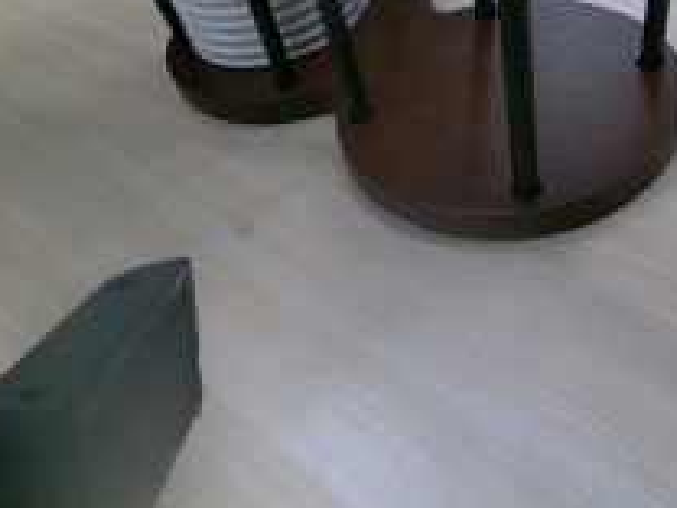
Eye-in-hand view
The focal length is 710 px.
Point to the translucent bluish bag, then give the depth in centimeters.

I can't spot any translucent bluish bag.

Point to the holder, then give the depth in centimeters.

(554,109), 20.7 centimetres

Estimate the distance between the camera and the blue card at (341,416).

The camera can't see the blue card from here.

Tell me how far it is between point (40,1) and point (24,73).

7.4 centimetres

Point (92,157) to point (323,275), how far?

That's roughly 11.9 centimetres.

